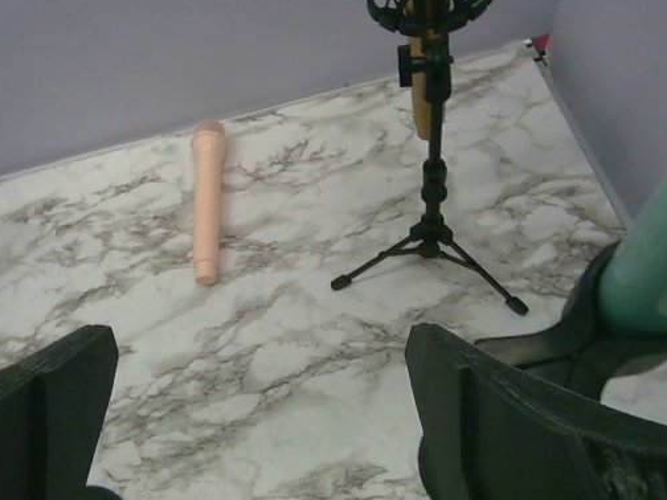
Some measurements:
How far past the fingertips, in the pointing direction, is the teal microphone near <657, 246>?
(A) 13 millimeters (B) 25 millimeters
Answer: B
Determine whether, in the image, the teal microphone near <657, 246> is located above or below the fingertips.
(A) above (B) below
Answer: A
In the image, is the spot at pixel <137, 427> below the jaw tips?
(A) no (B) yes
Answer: B
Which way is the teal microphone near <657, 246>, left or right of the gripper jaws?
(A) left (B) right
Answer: B
